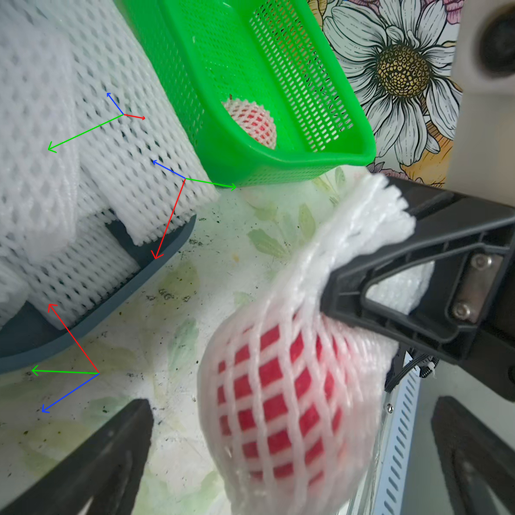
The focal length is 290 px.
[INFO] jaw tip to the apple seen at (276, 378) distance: 2 cm.
